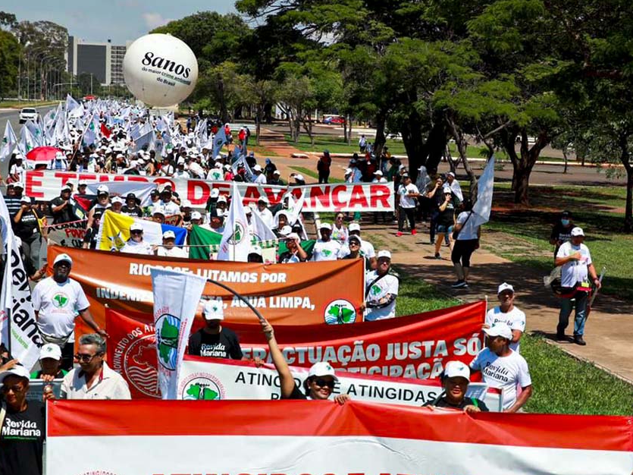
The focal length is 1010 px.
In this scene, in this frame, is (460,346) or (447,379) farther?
(460,346)

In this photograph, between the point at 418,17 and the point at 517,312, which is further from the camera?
the point at 418,17

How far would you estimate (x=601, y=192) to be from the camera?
47919 mm

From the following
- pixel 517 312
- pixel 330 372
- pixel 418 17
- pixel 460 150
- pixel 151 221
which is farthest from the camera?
pixel 418 17

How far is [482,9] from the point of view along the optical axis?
1951 centimetres

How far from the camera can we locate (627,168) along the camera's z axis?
31585 mm

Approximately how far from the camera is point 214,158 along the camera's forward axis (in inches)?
1310

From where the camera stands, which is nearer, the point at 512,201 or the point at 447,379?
the point at 447,379

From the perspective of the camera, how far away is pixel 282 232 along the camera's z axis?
52.0 ft

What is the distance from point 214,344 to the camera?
8390 millimetres

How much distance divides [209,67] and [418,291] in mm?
60487

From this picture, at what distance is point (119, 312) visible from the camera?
9538mm

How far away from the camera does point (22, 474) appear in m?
6.32

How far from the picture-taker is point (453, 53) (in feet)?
85.0

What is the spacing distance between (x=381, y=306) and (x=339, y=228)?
439cm

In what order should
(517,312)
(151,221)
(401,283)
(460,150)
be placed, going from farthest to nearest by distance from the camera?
(460,150)
(401,283)
(151,221)
(517,312)

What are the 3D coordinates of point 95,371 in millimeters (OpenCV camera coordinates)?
(-1556, 940, 7100)

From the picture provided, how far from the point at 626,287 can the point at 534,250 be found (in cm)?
533

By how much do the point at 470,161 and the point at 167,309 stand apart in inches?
2420

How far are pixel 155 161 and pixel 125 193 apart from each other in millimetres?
8499

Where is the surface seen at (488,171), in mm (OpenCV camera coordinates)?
(2702, -1030, 15764)

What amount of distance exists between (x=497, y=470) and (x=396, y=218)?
23.1m

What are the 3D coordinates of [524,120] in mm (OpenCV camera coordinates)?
(4916, -2762, 23659)
